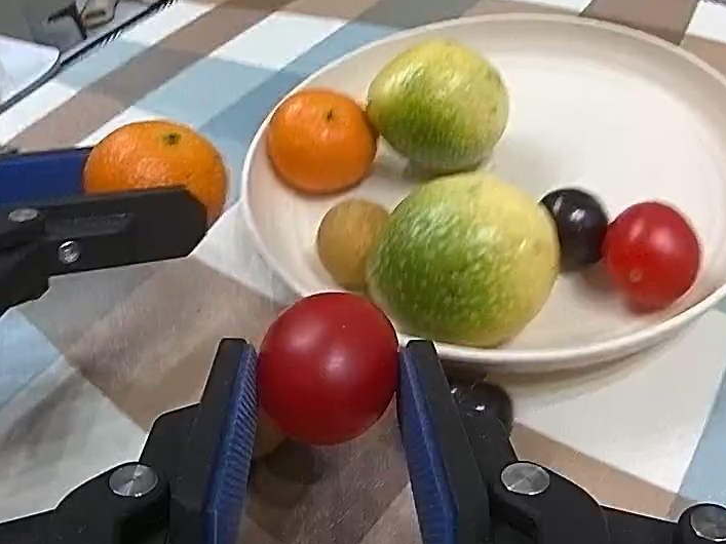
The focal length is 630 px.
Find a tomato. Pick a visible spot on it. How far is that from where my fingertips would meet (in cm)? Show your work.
Where the fingertips would meet: pixel (329, 384), depth ≈ 12.9 cm
Tomato: pixel (328, 364), depth ≈ 11.3 cm
Ahead = object depth - fingertip depth = 11.3 - 12.9 = -1.6 cm
Right of the fingertips ≈ 0.0 cm
Down from the fingertips ≈ -0.8 cm
Total distance = √(ahead² + right² + down²) = √((-1.6)² + 0.0² + (-0.8)²) = 1.8 cm
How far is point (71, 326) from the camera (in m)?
0.226
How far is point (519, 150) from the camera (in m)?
0.244
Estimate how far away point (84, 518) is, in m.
0.068
